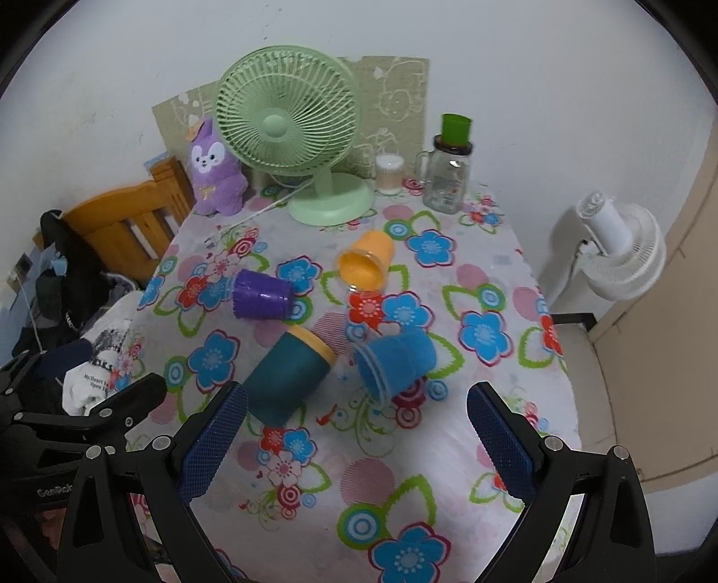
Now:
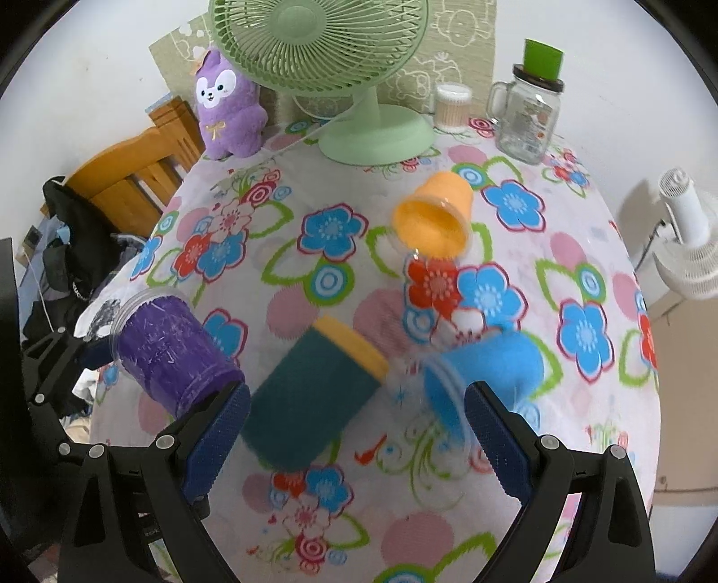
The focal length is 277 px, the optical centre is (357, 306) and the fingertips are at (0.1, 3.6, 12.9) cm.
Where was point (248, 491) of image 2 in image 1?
[241, 455]
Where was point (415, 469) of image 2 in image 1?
[358, 426]
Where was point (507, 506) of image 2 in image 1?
[431, 453]
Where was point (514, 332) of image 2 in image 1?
[422, 335]
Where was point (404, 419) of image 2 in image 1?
[348, 393]
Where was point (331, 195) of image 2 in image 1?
[296, 249]
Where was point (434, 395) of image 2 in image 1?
[366, 377]
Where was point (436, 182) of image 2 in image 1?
[367, 239]
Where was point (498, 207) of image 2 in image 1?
[416, 251]
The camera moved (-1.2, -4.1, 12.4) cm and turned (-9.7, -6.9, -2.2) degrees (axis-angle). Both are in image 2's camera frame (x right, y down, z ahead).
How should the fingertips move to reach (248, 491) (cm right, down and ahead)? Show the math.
In image 1: (241, 455)
Lens distortion: too large to triangulate
Estimated depth ≈ 18.8 cm
Right of the camera ≈ -9.4 cm
Down from the camera ≈ 16.1 cm
Offset = (right, down, depth) - fingertips = (-9.4, 16.1, 18.8) - (0.1, 3.6, 12.9) = (-9.5, 12.5, 5.9) cm
Between the fingers? no
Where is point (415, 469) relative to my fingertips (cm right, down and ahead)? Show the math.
In image 1: (358, 426)
Lens distortion: too large to triangulate
Estimated depth ≈ 18.4 cm
Right of the camera ≈ 4.5 cm
Down from the camera ≈ 12.6 cm
Offset = (right, down, depth) - fingertips = (4.5, 12.6, 18.4) - (0.1, 3.6, 12.9) = (4.4, 9.0, 5.5) cm
Between the fingers? no
